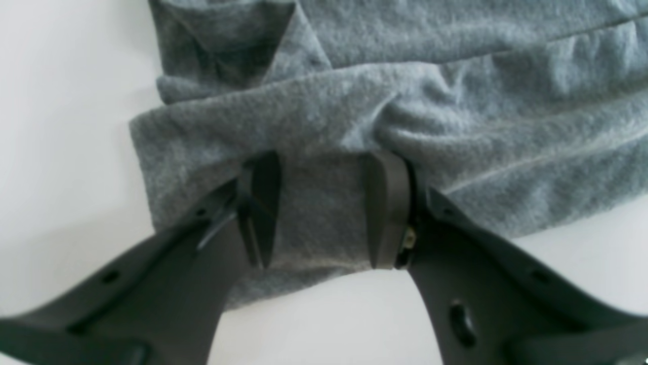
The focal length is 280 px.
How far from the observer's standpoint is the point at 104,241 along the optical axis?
0.364 ft

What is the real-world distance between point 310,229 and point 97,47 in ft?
0.333

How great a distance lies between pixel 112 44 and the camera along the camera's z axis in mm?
98

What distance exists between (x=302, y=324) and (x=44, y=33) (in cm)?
14.9

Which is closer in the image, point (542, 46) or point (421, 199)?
point (421, 199)

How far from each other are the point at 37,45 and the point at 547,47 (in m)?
0.187

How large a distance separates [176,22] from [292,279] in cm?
10.4

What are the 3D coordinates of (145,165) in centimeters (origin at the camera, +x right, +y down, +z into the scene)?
(-6.7, -0.7, 10.0)

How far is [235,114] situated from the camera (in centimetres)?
9.5

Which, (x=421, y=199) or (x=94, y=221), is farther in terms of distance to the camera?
(x=94, y=221)

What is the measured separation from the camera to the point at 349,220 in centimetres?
10.4

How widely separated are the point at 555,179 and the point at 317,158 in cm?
9.6

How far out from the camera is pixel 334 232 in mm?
104

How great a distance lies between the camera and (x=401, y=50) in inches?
3.96

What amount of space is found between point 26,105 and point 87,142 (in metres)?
0.026

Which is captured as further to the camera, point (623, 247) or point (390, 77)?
point (623, 247)

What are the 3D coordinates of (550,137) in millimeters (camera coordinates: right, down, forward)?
(82, -18, 101)

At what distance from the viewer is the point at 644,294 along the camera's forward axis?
5.12 inches

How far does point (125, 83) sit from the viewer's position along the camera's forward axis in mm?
100

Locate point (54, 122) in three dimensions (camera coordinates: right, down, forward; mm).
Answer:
(-104, -24, 102)

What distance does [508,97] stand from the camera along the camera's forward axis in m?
0.105
